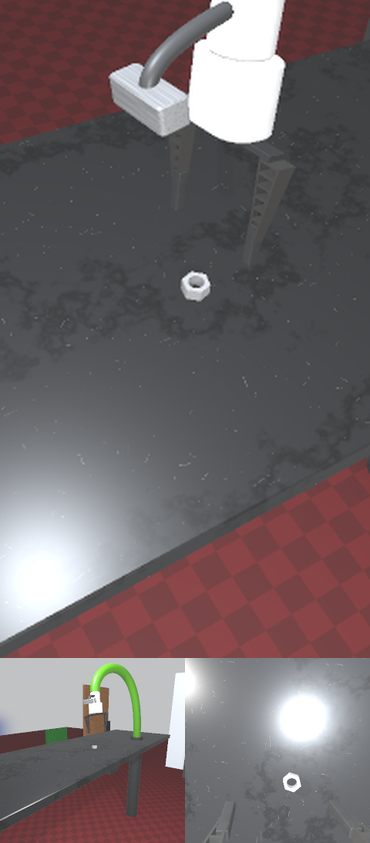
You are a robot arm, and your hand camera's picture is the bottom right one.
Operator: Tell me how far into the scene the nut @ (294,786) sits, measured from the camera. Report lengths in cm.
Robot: 24.5 centimeters
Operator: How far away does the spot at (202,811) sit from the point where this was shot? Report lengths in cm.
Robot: 26.5 centimeters
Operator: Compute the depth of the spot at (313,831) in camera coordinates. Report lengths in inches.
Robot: 10.2 inches
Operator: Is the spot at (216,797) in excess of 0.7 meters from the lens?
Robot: No
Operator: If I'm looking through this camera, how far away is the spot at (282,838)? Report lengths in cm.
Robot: 26.3 centimeters
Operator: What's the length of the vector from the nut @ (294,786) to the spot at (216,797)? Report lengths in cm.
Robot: 14.2 centimeters
